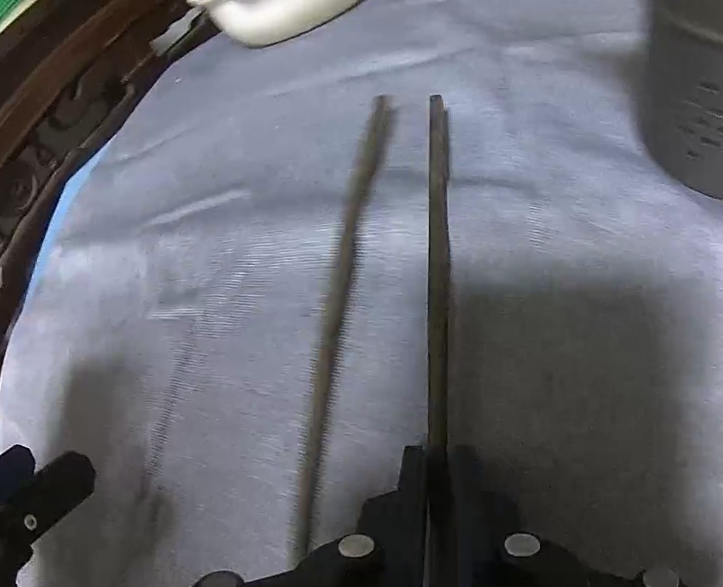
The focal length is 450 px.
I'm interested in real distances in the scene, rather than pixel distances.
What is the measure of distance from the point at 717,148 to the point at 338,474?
0.574ft

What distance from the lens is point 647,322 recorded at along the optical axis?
0.12 metres

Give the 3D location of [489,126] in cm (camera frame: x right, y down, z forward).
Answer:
(5.8, -8.0, 19.5)

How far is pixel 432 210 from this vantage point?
176 mm

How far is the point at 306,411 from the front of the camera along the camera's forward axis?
15.3cm

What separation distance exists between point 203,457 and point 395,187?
0.452 feet

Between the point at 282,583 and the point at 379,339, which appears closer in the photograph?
the point at 282,583

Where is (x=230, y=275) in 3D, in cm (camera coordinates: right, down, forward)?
(-6.2, -0.9, 20.6)

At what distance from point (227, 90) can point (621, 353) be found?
0.36 meters

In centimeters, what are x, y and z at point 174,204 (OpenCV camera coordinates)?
(-12.2, -5.8, 26.7)

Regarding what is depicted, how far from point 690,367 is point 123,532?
231 mm

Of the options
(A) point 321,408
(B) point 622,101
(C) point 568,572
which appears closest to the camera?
(C) point 568,572

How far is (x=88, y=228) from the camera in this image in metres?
0.32

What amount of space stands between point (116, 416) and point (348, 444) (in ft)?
0.43

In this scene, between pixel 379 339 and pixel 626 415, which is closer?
pixel 626 415

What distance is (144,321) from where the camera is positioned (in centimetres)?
21.9

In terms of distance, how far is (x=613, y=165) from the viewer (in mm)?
156

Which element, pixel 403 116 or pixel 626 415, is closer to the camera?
pixel 626 415

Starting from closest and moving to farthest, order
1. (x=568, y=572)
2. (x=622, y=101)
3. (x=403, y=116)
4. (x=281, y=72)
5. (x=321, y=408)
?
(x=568, y=572)
(x=321, y=408)
(x=622, y=101)
(x=403, y=116)
(x=281, y=72)

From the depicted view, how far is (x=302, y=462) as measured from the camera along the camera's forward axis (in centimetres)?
14.3

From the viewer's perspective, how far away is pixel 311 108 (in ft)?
0.87

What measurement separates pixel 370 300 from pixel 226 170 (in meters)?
0.15

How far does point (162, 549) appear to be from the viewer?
0.482 feet
